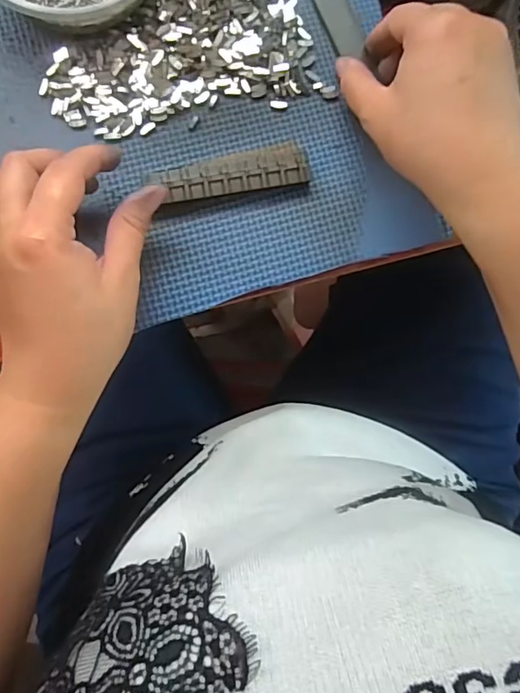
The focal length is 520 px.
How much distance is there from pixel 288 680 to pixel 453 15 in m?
0.29

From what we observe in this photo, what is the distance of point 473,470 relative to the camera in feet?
1.48

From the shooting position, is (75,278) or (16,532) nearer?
(75,278)

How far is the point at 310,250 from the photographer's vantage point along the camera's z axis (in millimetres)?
311

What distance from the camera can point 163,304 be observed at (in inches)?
11.58

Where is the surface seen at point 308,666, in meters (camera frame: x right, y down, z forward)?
(0.015, 0.106, 0.192)

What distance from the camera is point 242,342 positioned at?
1065 millimetres

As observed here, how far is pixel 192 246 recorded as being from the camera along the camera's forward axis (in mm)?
298

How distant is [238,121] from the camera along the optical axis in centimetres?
30.4

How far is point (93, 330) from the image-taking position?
241 mm

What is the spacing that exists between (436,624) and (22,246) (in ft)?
0.71

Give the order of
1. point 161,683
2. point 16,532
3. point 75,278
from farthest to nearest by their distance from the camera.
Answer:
point 16,532
point 75,278
point 161,683

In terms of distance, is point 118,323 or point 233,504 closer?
point 118,323

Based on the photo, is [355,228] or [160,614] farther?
[355,228]

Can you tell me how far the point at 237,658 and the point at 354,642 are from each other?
4.1 cm

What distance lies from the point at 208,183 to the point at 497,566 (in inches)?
8.83

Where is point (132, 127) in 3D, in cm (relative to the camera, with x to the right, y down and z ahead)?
(-7.6, -13.2, 28.9)

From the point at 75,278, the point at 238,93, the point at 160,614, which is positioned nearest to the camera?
the point at 160,614

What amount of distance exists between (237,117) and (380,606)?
261mm

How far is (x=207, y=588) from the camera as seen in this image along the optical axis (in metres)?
0.21

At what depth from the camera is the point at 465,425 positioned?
0.45m

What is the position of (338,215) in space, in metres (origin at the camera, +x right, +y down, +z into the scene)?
(0.047, -0.083, 0.313)

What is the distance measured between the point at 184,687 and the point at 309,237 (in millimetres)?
225
